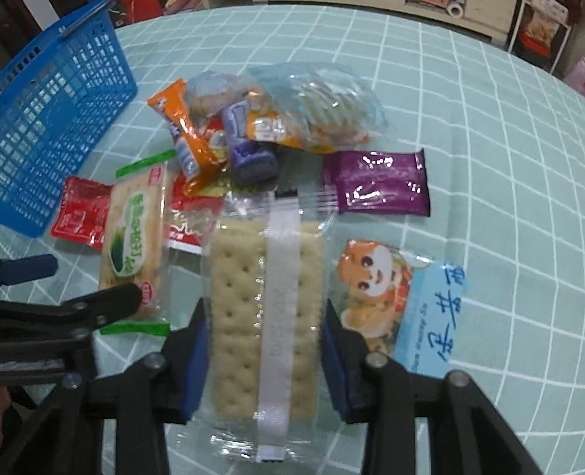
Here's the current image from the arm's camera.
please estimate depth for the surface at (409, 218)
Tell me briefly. It's 0.165 metres away.
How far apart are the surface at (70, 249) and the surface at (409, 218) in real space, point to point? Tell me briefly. They're about 0.248 metres apart.
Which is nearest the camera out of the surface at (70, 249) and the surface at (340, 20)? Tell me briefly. The surface at (70, 249) is the nearer one.
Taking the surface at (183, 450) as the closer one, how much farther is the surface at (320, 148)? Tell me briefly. Approximately 0.054 metres.
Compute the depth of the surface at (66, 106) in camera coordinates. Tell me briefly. About 0.175 metres.
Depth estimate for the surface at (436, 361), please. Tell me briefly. About 0.101 metres.
